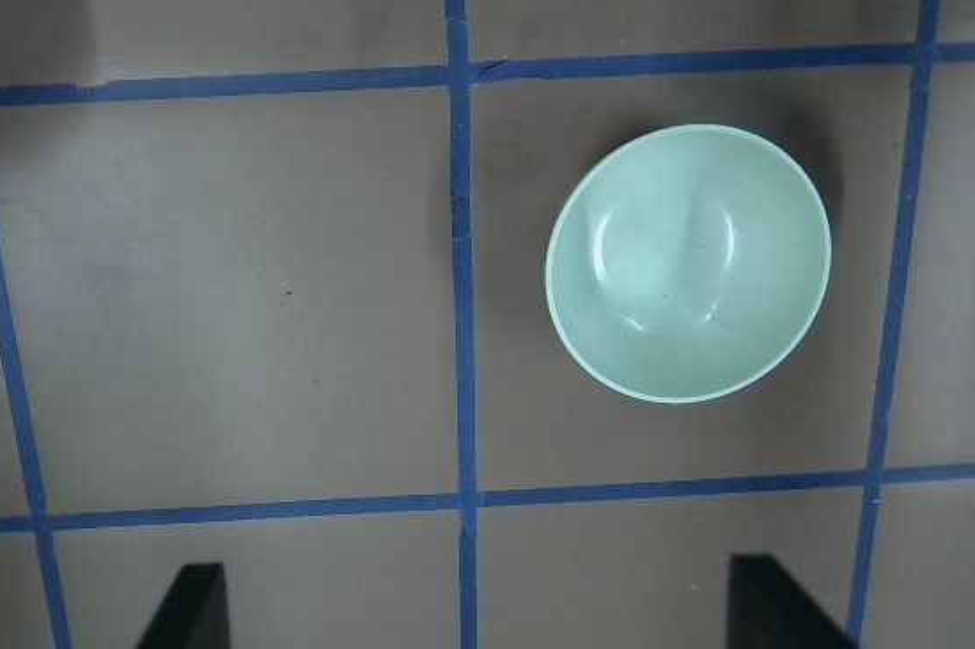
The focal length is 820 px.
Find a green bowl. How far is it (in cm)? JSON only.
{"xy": [688, 254], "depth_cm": 43.7}
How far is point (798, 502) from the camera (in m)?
0.482
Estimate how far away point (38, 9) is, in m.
0.399
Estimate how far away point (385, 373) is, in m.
0.453
